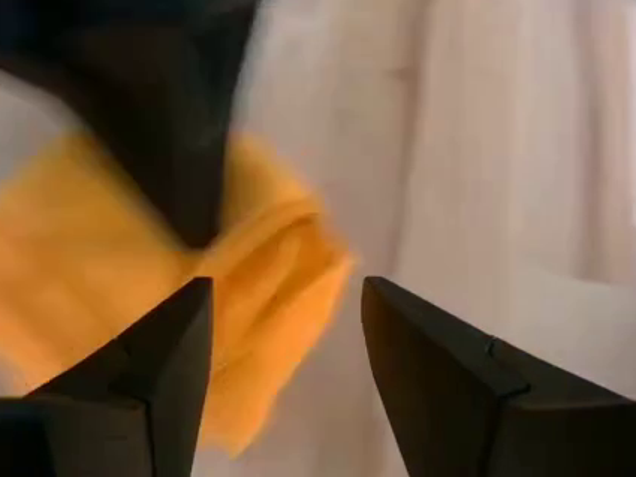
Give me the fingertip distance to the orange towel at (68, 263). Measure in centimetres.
about 6.8 centimetres
